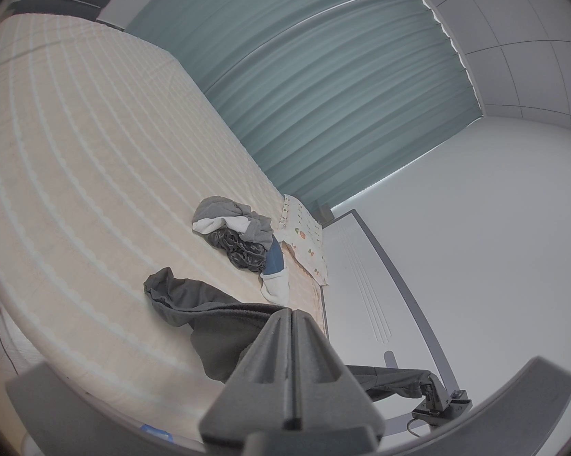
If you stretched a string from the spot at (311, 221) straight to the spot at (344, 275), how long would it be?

55.0 centimeters

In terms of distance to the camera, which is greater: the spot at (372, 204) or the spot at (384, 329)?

The spot at (372, 204)

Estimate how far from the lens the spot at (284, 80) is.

128.2 centimeters

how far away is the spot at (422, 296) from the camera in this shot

61.4 centimeters

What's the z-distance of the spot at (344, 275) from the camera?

100.1 centimeters

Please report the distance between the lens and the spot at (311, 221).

141.4 centimeters

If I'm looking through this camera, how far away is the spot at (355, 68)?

116.5 centimeters

